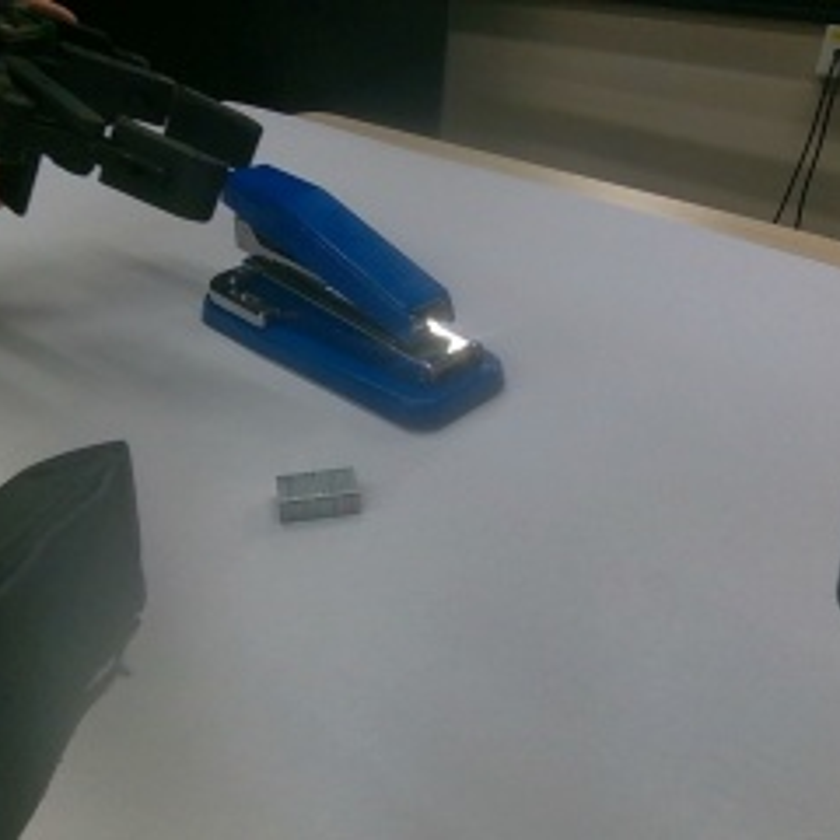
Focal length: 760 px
Q1. I'd like to know the width of the blue stapler.
(1) 57 mm
(2) 15 mm
(3) 29 mm
A1. (1)

Q2. Along the viewing direction, how far away is the blue stapler?
(1) 147 mm
(2) 292 mm
A2. (2)

